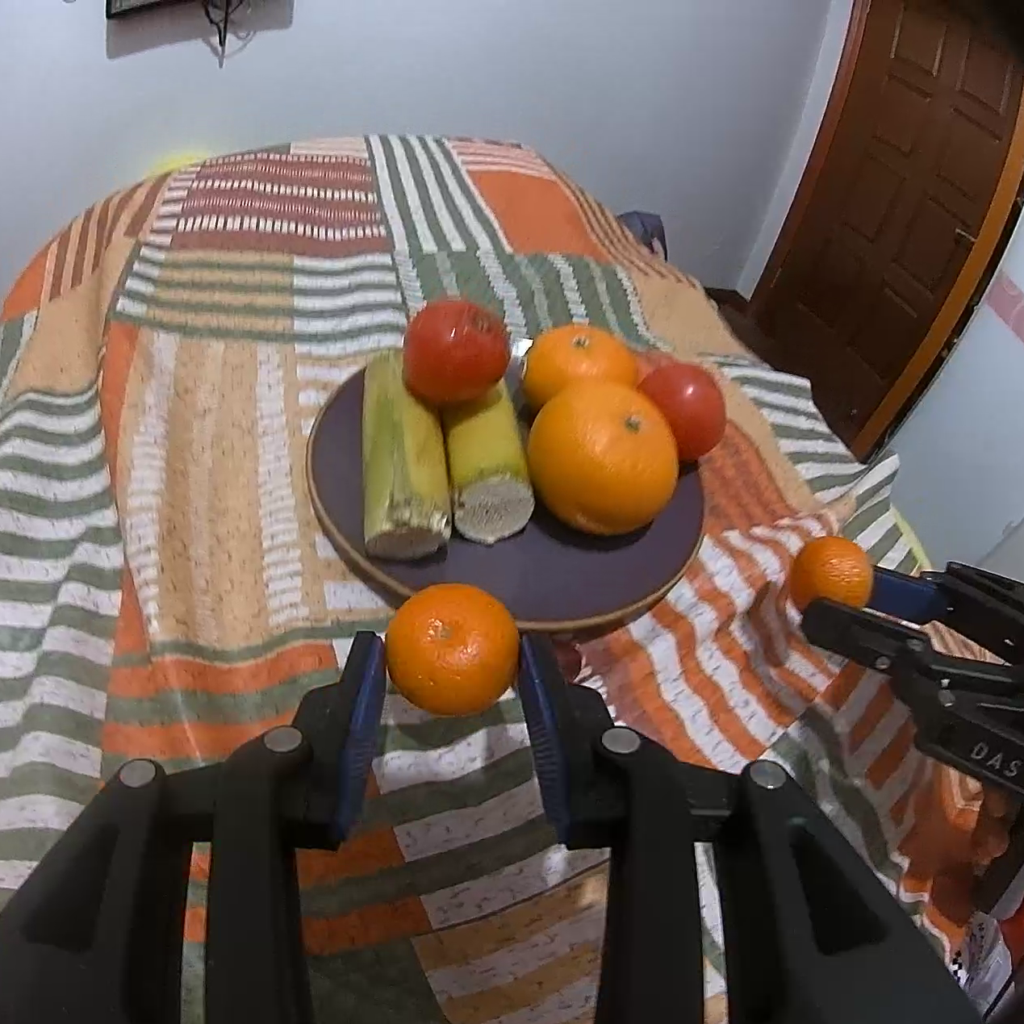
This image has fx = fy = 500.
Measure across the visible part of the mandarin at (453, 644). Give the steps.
Actual size ≈ 3.3 cm
Edge pixels: (453, 583), (453, 716)
Size in the image = 716 - 583 = 133 px
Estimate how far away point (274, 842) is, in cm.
5.4
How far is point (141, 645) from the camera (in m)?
0.17
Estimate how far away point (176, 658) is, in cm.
15.1
